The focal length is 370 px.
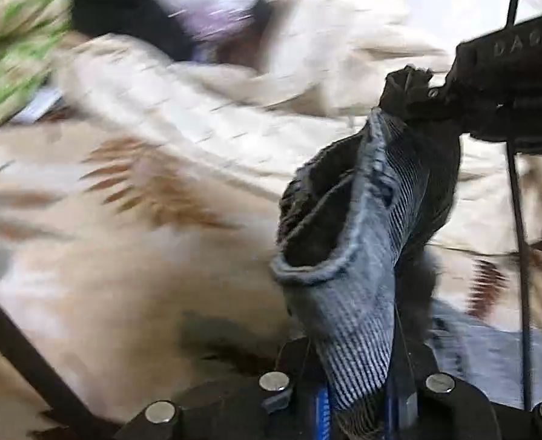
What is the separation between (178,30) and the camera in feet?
1.675

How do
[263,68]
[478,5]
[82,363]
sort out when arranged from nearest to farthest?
[82,363], [263,68], [478,5]

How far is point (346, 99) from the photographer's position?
1.745ft

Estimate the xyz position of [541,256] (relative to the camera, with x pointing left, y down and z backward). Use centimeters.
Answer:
(-50.2, 7.4, -56.4)

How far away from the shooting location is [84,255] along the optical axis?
0.245 meters

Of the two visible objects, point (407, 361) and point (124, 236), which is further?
point (124, 236)

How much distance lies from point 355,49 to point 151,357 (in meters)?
0.513

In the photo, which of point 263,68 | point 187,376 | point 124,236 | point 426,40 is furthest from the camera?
point 426,40

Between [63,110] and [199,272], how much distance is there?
25.8cm

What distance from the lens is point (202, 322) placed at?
0.251 meters

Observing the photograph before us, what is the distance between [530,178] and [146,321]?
2.128 ft

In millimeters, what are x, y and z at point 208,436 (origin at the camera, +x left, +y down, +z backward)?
(15, 44, -67)

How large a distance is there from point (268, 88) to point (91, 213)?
11.71 inches

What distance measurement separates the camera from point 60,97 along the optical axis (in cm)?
36.9

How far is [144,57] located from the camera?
0.431m

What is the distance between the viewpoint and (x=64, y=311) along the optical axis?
0.666 ft

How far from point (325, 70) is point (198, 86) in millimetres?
180

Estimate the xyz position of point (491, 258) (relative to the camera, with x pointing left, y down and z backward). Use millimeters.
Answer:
(-364, 68, -541)

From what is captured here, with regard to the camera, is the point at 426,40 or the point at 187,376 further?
the point at 426,40

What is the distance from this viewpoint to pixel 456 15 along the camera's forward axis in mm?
706

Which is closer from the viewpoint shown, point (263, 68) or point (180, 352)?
point (180, 352)

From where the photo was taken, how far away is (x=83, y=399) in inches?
6.62

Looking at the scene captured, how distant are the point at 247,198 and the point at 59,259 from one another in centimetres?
21.5
